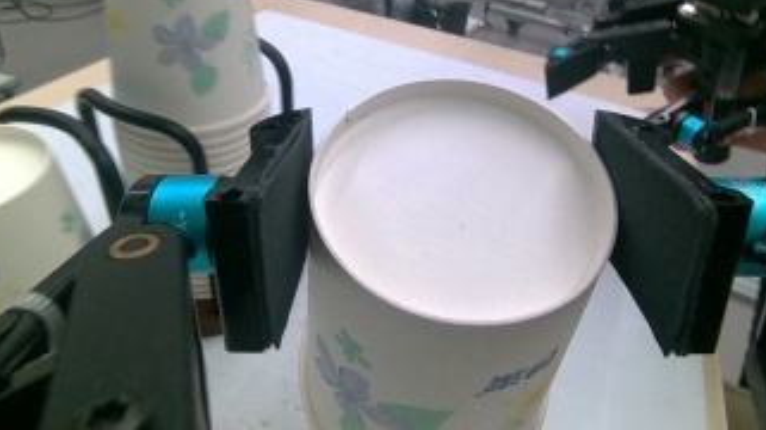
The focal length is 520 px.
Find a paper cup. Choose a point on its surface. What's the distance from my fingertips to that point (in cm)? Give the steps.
Where the fingertips would meet: at (450, 177), depth ≈ 11.4 cm
Paper cup: at (454, 252), depth ≈ 8.3 cm
Forward = object depth - fingertip depth = 8.3 - 11.4 = -3.1 cm
Right of the fingertips ≈ -0.2 cm
Down from the fingertips ≈ 1.0 cm
Distance = √(forward² + right² + down²) = √((-3.1)² + (-0.2)² + 1.0²) = 3.3 cm
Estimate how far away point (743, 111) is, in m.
0.257
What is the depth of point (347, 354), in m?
0.087
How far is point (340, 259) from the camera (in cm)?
8.0
